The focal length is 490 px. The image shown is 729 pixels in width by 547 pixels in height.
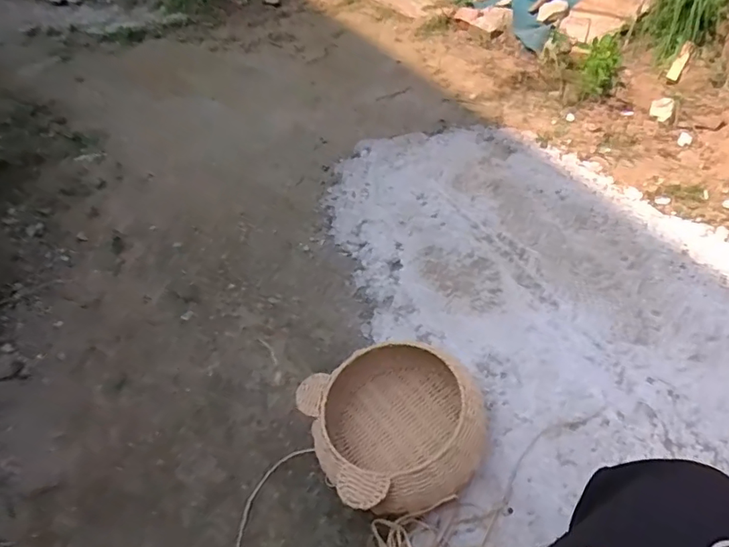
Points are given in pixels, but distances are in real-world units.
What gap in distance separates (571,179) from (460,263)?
20.34 inches

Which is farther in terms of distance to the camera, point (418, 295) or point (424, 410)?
point (418, 295)

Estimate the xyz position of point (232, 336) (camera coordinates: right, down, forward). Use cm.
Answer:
(-32.9, 15.8, 121.6)

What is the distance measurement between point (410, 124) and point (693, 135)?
98.2 cm

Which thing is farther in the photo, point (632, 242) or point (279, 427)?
point (632, 242)

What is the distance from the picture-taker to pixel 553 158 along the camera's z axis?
62.07 inches

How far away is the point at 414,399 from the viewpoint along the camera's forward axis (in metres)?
0.970

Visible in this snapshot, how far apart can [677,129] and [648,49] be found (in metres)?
0.669

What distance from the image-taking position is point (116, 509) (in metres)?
0.887

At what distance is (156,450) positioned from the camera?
0.994 m

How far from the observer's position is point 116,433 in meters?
0.987

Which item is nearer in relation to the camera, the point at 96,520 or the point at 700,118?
the point at 96,520

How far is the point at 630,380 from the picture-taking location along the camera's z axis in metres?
0.973

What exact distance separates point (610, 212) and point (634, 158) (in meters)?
0.343

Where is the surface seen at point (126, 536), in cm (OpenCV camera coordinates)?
(-41.4, 45.8, 84.7)

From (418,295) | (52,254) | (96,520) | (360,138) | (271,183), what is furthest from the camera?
(360,138)

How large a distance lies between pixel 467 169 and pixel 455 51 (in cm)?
107.4

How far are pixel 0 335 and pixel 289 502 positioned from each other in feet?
2.803

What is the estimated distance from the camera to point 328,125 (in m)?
1.819

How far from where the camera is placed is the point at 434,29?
2.561m

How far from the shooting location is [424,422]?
93.6 centimetres

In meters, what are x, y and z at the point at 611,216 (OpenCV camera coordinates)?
(0.679, -0.156, 1.338)

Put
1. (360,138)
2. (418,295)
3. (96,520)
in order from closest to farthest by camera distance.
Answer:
(96,520) → (418,295) → (360,138)
